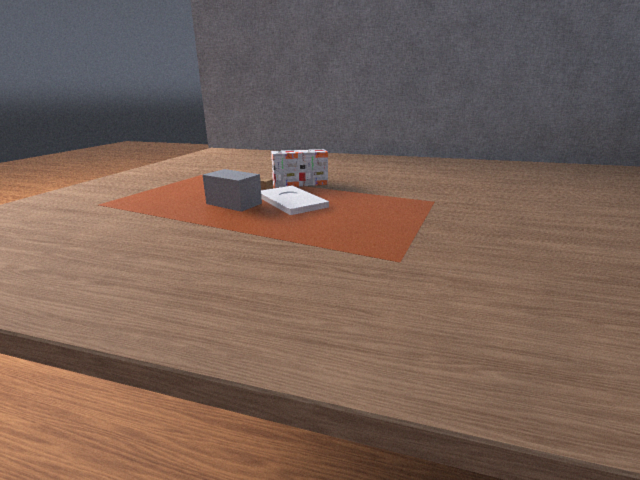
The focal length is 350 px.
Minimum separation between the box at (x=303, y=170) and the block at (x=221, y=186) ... 9.9 centimeters
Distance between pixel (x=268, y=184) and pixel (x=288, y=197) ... 9.2 centimeters
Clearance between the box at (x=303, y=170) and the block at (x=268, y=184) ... 1.3 centimeters
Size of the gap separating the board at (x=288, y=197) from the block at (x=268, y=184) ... 1.8 centimeters
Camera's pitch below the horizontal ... 23°
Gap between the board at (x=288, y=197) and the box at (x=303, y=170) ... 3.0 centimeters
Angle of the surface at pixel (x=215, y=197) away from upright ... 0°
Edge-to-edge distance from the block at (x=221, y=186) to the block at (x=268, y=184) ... 6.3 centimeters
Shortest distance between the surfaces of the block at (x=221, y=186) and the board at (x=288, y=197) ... 1.2 centimeters
